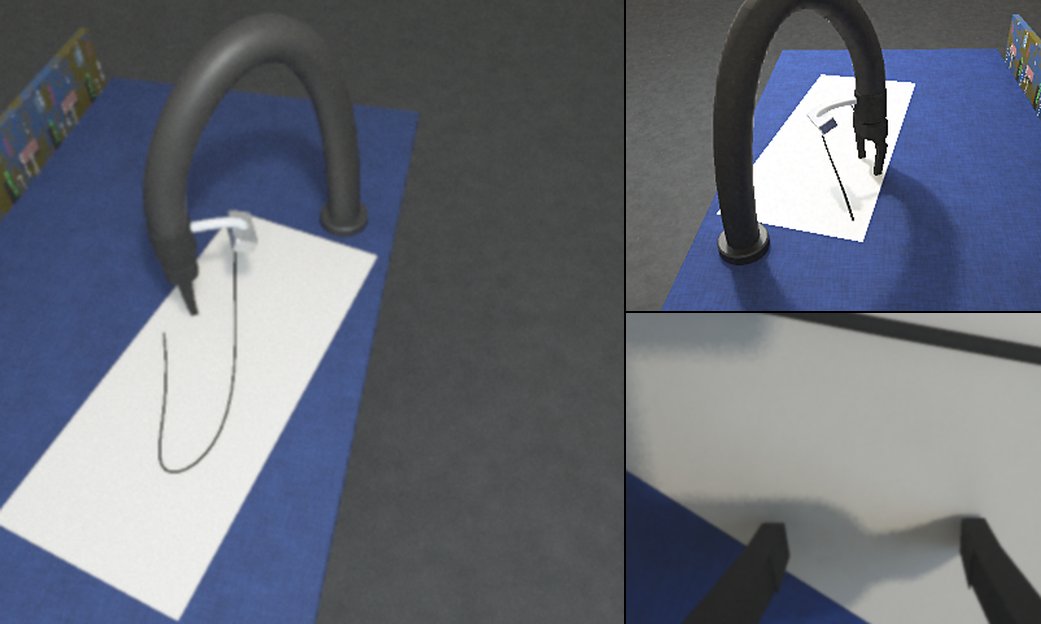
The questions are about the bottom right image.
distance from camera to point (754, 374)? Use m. It's roughly 0.134m from the lens.
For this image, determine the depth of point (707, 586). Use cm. It's roughly 18.1cm from the lens.
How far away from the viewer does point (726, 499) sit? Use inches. 6.2in, roughly.
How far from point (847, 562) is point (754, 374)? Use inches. Just about 3.1in.
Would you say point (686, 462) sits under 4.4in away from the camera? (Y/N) N
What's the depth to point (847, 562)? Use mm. Point (847, 562) sits about 165mm away.
